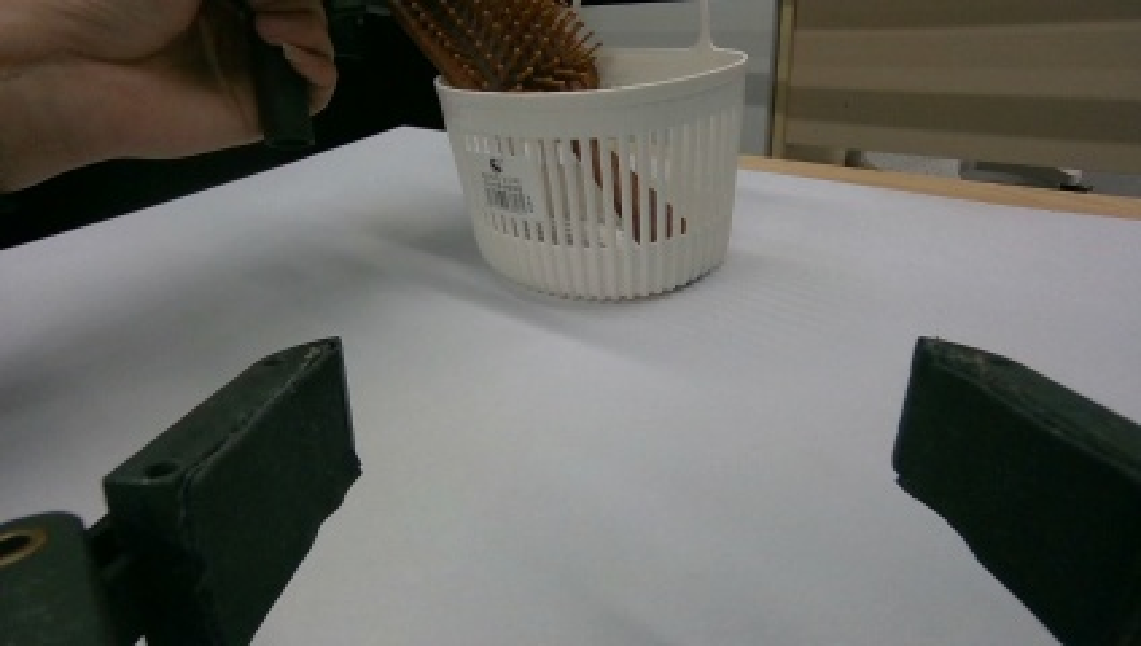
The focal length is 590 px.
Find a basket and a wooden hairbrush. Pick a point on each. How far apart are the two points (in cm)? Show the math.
Basket: pixel (596, 168), depth ~ 25.2 cm
Wooden hairbrush: pixel (504, 47), depth ~ 30.3 cm
Gap across the image ~ 8.9 cm
Depth gap = 30.3 - 25.2 = 5.1 cm
Distance = sqrt(gap across the image**2 + depth gap**2) = sqrt(8.9**2 + 5.1**2) = 10.3 cm
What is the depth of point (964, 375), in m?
0.08
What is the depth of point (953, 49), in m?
1.14
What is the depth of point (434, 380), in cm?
25.0
